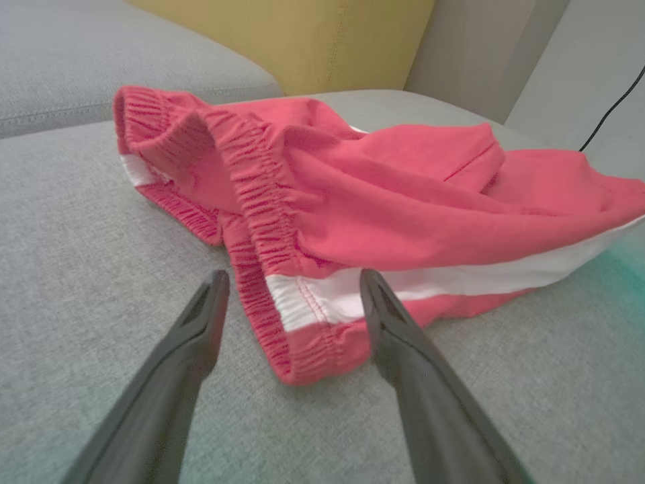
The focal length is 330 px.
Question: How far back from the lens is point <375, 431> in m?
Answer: 0.120 meters.

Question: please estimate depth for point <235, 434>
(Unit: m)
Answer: Somewhere near 0.107 meters.

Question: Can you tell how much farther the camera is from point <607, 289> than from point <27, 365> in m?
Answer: About 0.136 meters.

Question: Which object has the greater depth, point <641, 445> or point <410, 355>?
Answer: It's point <641, 445>.

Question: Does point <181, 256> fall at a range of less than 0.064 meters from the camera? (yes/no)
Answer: No

